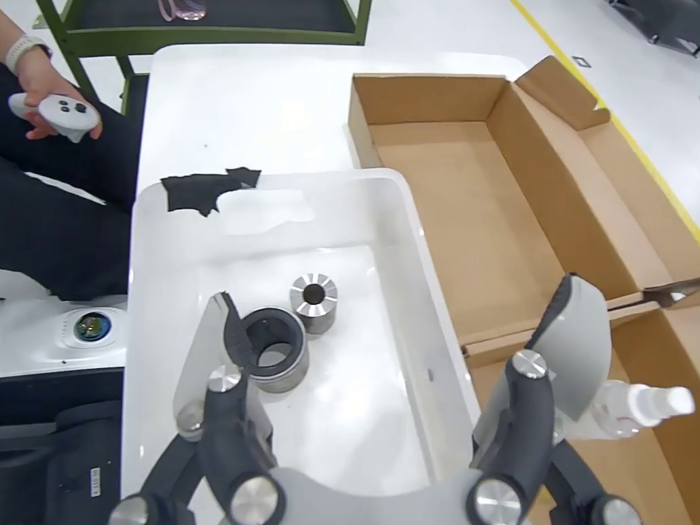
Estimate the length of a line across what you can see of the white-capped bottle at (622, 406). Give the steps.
Actual size ≈ 3.7 cm
Opposite edges: (620, 380), (625, 438)
Size in the image = sqrt((625 - 620)^2 + (438 - 380)^2) = 58 px
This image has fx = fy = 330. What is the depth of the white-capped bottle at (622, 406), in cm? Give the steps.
Depth = focal length * actual size / size in the image = 330 * 3.7 / 58 = 21.1 cm
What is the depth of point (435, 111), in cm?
42.7
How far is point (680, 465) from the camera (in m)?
0.28
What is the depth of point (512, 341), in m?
0.25
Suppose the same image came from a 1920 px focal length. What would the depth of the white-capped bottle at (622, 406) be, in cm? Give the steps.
Depth = focal length * actual size / size in the image = 1920 * 3.7 / 58 = 122.5 cm
